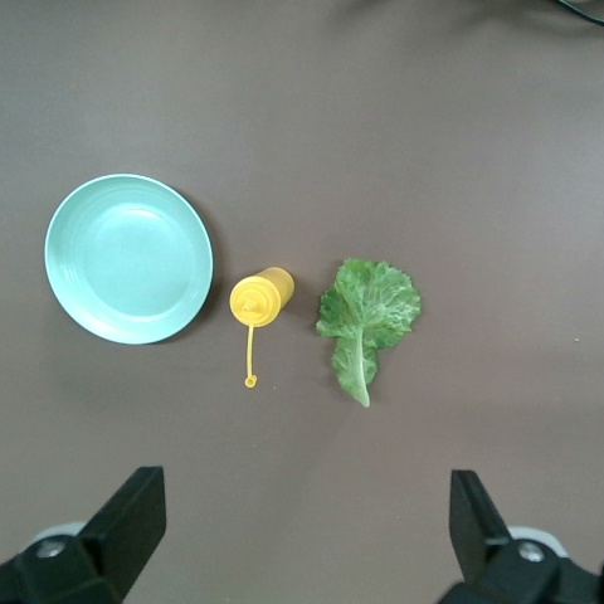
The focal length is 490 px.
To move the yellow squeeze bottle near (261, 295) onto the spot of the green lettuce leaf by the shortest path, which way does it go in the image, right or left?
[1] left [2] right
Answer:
[2] right
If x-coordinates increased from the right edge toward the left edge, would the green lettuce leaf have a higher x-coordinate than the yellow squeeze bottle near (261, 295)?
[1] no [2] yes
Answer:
[1] no
